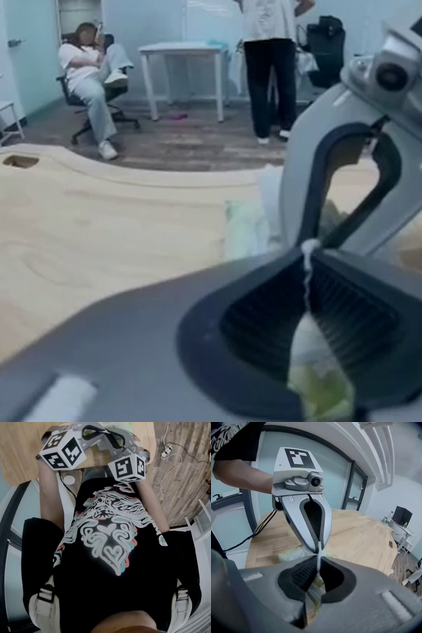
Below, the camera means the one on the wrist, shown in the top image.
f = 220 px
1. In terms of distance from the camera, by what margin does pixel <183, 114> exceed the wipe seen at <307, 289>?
2.42 m
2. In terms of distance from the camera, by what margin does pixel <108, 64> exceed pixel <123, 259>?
1.67 m
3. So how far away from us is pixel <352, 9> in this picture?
1.49 m
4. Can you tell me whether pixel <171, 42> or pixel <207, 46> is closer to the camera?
Pixel <207, 46>
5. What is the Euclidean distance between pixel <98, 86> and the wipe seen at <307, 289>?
2.26 m
